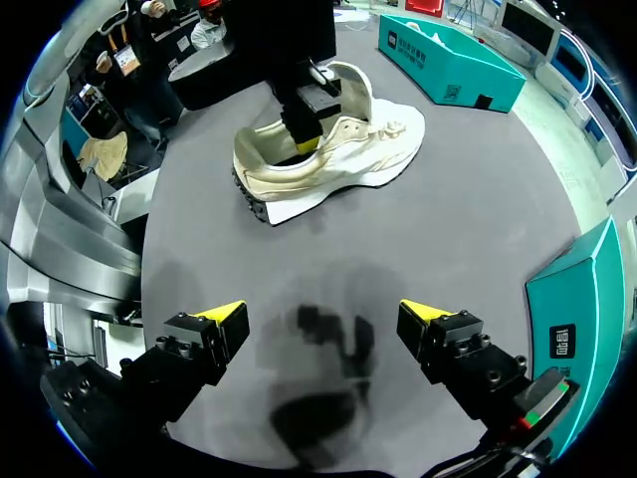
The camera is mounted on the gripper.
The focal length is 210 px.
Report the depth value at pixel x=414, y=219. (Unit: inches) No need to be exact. 10 inches
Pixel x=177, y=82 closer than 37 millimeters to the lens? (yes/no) no
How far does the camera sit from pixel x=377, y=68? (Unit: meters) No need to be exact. 0.43 meters
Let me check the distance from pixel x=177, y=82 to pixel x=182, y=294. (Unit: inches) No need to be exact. 11 inches
